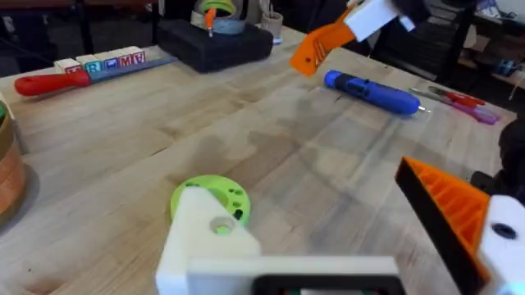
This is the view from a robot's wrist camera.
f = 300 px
[request] The blue screwdriver at column 390, row 98 width?
[reply] I'd say 4.4 centimeters.
[request] Could you tell me how long the blue screwdriver at column 390, row 98 is in the real world?
[reply] It's 25.2 centimeters long.
[request] Depth estimate for the blue screwdriver at column 390, row 98, please.
[reply] 62.2 centimeters or so.
